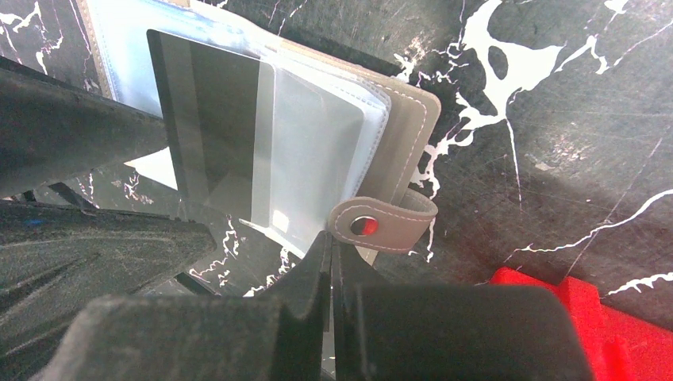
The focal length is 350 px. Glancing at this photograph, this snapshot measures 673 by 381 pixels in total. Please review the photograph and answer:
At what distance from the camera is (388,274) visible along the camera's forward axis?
17.1cm

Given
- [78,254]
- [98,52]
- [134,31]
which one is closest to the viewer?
[78,254]

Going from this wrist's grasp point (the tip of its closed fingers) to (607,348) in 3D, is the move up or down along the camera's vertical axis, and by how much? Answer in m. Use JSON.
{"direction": "down", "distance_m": 0.030}

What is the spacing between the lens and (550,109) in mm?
101

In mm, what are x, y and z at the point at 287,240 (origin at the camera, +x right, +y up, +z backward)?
(-25, -23, -172)

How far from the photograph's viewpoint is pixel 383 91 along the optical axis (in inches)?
4.19

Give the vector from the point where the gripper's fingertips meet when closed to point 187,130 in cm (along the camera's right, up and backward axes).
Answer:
(-6.4, 4.7, -0.2)

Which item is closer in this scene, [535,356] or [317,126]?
[535,356]

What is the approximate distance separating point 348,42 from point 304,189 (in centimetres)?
5.9

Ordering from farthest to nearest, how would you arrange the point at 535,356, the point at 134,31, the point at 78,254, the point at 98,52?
the point at 98,52 > the point at 134,31 > the point at 78,254 > the point at 535,356

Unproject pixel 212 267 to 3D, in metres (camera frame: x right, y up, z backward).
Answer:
(-0.089, -0.052, -0.246)

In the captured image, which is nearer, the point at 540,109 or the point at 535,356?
the point at 535,356

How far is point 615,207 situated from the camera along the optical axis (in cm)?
10.9

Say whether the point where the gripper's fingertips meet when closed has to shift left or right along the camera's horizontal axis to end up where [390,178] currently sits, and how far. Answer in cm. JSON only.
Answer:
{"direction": "right", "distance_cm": 2.1}

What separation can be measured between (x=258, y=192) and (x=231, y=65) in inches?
2.26

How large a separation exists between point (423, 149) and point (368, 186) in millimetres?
25

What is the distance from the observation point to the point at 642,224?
0.356 feet

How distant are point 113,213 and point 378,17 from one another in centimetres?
9.8

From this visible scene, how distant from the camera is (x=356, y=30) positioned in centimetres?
11.2

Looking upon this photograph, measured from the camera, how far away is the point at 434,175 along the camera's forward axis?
5.10 inches

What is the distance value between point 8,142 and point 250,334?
157 mm

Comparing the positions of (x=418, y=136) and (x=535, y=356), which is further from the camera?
(x=418, y=136)

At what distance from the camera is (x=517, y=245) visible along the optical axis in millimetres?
132

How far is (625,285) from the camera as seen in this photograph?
122 mm

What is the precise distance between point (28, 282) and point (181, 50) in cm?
8.8

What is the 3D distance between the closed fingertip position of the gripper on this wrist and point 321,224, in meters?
0.008

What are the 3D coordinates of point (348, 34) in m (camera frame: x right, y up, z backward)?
(0.004, 0.053, -0.114)
